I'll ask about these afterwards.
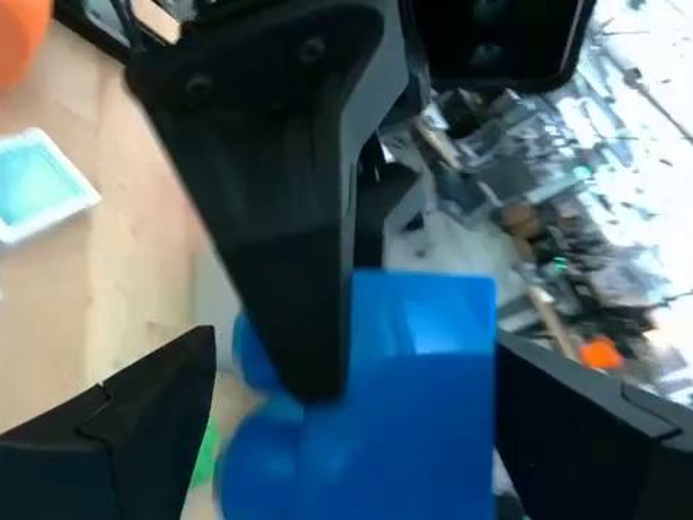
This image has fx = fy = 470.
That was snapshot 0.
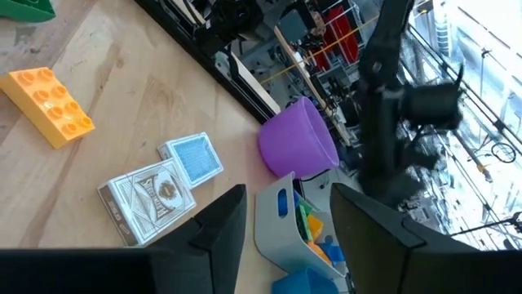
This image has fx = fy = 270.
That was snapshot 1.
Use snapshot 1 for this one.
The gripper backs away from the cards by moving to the right.
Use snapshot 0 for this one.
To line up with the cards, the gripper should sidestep left.
